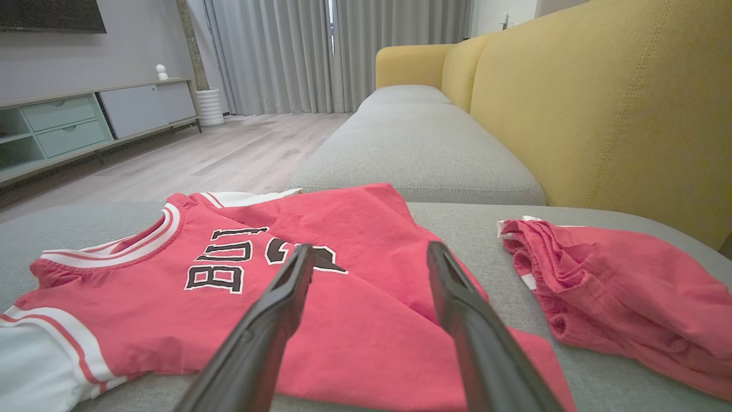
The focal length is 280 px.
* **the spot at (434, 184) depth from viewpoint:** 556 millimetres
* **the low cabinet at (86, 121) depth from viewpoint:** 1705 millimetres
* **the spot at (466, 42) depth from viewpoint:** 1701 millimetres
* **the spot at (350, 212) depth from viewpoint:** 288 millimetres
